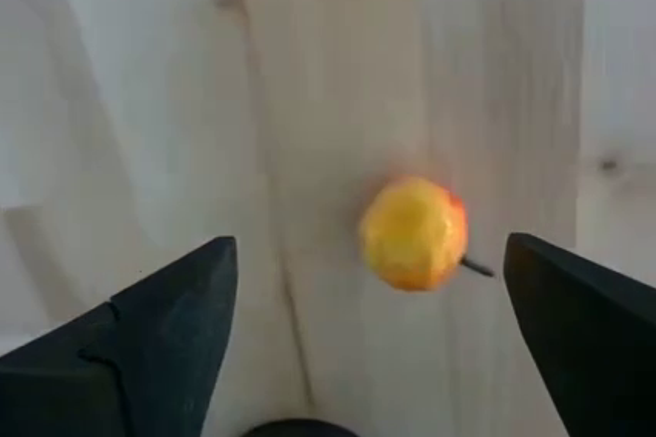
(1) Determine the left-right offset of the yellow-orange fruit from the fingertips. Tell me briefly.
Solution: Estimate: 1 cm to the right.
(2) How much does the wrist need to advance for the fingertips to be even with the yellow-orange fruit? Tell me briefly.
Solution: 3 cm.
